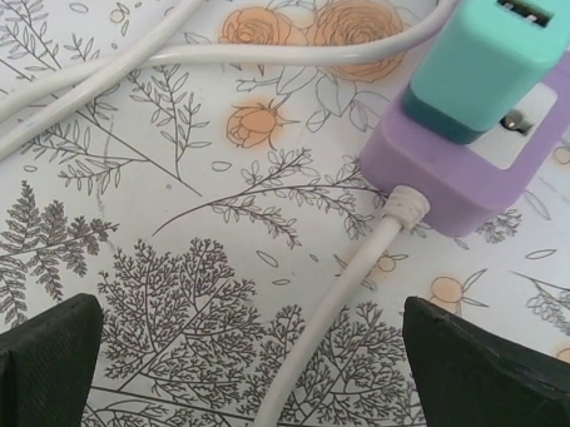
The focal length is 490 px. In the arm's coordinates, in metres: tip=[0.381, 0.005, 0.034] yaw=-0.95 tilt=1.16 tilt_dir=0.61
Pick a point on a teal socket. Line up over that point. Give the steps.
Teal socket: at (514, 26)
Where the gripper would land: (249, 316)
Offset right in the picture ≈ 0.060 m
Offset up in the picture ≈ 0.054 m
Picture right, in the arm's axes = (cos(yaw), sin(yaw)) = (cos(-0.95), sin(-0.95)) = (0.582, -0.813)
Picture up, in the arm's axes = (-sin(yaw), cos(yaw)) = (0.813, 0.582)
Move = offset right * picture right + offset up * picture up = 0.060 * (0.582, -0.813) + 0.054 * (0.813, 0.582) = (0.079, -0.017) m
New position = tip + move = (0.381, 0.005) + (0.079, -0.017) = (0.460, -0.012) m
Length of the move = sqrt(0.079^2 + (-0.017)^2) = 0.081 m
Lined up to begin with (within 0.02 m)? 0.081 >= 0.02, so no
